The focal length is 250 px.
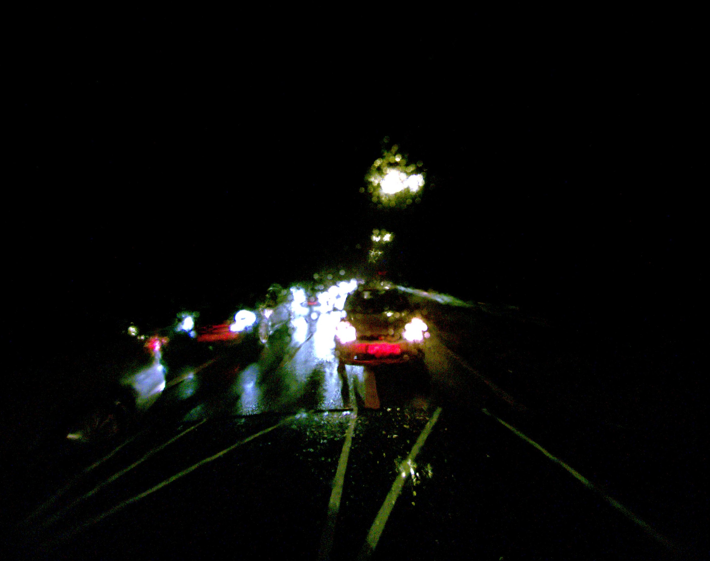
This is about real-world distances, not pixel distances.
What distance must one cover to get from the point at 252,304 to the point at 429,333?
241 inches

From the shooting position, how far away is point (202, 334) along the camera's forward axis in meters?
5.53

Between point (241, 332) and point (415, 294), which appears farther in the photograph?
point (415, 294)

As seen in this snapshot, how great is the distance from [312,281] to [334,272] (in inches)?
563

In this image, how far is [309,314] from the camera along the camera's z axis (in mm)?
13354

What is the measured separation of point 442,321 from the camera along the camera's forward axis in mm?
9128

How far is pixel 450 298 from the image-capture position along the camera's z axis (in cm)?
1003

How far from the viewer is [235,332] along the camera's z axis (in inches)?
226

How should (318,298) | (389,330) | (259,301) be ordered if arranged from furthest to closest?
(318,298)
(259,301)
(389,330)

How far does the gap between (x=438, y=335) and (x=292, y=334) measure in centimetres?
503

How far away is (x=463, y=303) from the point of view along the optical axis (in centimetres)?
966

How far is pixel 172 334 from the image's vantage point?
5.37 meters

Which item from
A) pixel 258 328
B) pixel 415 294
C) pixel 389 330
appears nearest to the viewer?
pixel 389 330

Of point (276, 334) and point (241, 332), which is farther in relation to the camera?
point (276, 334)

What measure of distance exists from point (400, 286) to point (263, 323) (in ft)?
62.8

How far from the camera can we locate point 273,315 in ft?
23.6

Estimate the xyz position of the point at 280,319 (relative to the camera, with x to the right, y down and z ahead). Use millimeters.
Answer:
(-2393, 1154, 7883)

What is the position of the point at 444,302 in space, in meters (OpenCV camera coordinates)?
(3.80, 0.81, 10.72)

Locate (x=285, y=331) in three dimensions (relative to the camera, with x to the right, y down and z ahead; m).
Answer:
(-2.53, 1.70, 8.88)

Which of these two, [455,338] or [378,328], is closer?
[378,328]

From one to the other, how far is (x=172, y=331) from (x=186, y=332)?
0.33 metres

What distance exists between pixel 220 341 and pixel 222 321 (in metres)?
0.45

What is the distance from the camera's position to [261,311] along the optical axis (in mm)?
6632
